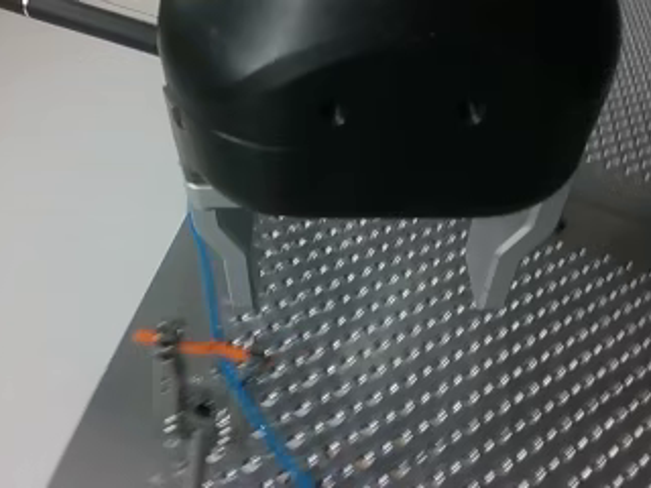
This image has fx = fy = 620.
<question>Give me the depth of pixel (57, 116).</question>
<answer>52.0 centimetres</answer>
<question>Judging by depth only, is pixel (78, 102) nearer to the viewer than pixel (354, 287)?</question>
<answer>no</answer>
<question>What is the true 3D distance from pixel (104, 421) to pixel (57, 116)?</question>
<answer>29.9 centimetres</answer>
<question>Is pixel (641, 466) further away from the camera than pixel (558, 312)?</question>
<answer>no</answer>
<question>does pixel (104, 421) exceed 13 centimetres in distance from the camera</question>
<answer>yes</answer>
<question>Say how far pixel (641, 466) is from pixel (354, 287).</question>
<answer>20.9 centimetres</answer>
